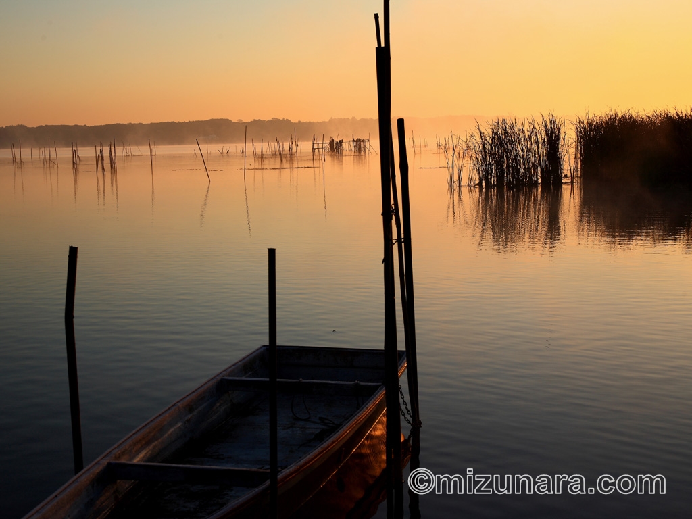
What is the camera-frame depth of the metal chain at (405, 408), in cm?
567.6
